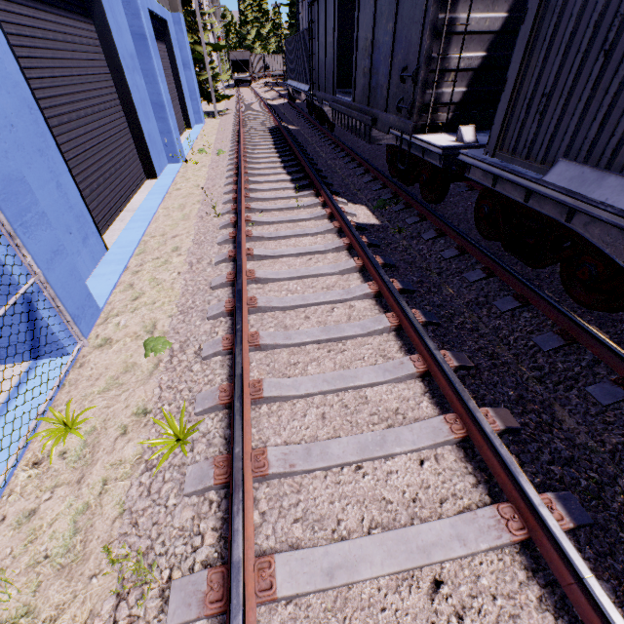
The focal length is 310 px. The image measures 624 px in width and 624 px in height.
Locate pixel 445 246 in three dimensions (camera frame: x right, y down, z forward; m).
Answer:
(2.50, -1.24, 5.86)

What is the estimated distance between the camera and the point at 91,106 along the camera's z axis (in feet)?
22.9

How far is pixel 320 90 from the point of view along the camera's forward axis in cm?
1345

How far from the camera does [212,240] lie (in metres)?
6.38

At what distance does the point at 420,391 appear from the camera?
10.9 feet

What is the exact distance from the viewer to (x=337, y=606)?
2025mm

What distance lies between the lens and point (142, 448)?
299 cm

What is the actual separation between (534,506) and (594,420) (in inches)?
60.4

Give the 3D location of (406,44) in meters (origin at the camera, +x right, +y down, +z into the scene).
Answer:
(1.88, -5.34, 6.23)

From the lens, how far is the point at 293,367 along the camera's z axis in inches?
143

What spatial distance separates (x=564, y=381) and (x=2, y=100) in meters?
7.57

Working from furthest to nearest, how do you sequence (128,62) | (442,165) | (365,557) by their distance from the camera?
(128,62) → (442,165) → (365,557)

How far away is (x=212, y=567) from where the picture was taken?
6.84 ft

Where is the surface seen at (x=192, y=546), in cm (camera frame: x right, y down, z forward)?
(-88, 173, 230)

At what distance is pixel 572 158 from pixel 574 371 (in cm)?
251

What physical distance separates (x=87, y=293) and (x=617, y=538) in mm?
6098

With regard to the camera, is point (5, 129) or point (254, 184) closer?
point (5, 129)

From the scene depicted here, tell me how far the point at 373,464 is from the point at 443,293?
3.02 m

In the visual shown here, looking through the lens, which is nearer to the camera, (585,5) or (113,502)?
(113,502)

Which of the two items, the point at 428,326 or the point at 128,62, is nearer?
the point at 428,326

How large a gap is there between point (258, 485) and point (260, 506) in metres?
0.17

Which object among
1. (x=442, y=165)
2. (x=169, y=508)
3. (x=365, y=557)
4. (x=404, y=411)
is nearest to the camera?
(x=365, y=557)

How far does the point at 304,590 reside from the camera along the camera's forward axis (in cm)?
201
